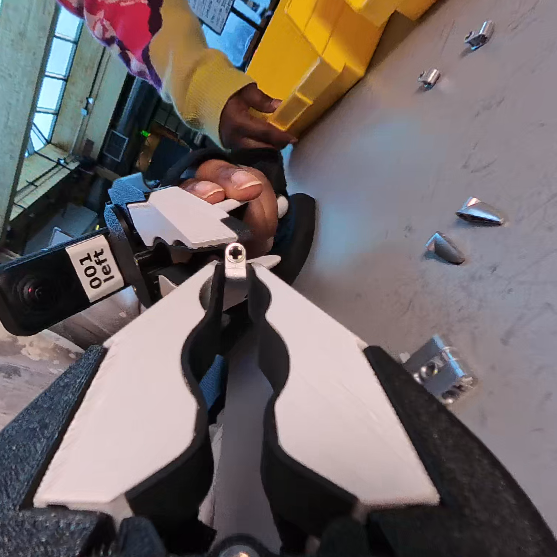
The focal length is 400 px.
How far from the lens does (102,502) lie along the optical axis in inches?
2.29

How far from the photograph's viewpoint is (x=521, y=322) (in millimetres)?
142

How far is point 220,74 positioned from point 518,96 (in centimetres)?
32.5

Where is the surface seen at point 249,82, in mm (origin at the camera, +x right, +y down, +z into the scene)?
(-35, -210, 457)

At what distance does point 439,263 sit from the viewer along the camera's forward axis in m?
0.193

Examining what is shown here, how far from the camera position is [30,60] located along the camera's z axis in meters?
4.589

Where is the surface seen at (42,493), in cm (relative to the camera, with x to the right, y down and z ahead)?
(-3.8, 3.4, 5.8)

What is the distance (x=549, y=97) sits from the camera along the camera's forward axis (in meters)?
0.187

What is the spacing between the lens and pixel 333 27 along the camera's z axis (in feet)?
1.433

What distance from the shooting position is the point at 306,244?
13.57 inches

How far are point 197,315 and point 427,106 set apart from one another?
246 millimetres

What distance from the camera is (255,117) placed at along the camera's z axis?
47.8 centimetres

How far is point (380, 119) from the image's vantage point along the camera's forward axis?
348 mm

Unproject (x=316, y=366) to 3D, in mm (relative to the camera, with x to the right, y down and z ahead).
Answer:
(8, 20, 90)
